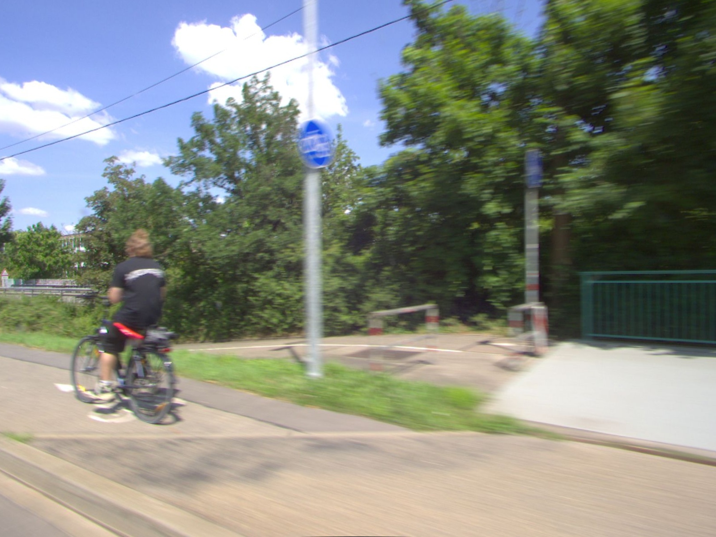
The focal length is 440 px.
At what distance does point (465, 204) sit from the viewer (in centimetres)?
1006

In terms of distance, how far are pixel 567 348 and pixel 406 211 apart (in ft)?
20.2

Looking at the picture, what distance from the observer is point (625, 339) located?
28.2ft

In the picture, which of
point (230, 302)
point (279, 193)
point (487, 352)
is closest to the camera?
point (487, 352)

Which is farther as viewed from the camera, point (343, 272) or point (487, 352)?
point (343, 272)

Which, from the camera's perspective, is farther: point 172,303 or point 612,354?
point 612,354

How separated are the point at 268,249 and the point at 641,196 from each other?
11634 millimetres

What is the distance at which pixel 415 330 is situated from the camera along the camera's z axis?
11009mm

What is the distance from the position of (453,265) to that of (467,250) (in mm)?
470

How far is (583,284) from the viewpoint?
30.0 feet

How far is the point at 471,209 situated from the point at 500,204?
0.68 m

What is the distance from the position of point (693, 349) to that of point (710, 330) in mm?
1154

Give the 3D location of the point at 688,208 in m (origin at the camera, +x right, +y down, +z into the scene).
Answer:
(6.00, -1.04, 8.04)

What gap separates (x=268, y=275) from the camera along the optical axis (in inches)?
567

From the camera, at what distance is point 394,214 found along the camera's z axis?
41.8 feet

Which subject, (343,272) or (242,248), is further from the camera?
(242,248)

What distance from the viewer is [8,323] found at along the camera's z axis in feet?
34.2

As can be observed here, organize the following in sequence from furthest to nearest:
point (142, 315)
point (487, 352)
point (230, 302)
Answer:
point (230, 302) → point (487, 352) → point (142, 315)

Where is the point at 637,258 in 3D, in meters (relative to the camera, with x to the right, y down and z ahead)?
(5.67, -0.19, 8.99)

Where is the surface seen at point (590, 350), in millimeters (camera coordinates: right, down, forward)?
(4114, 1393, 7771)

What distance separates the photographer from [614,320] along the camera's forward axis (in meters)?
9.37

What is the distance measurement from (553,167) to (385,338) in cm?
521

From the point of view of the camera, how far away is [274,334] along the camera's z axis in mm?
14262
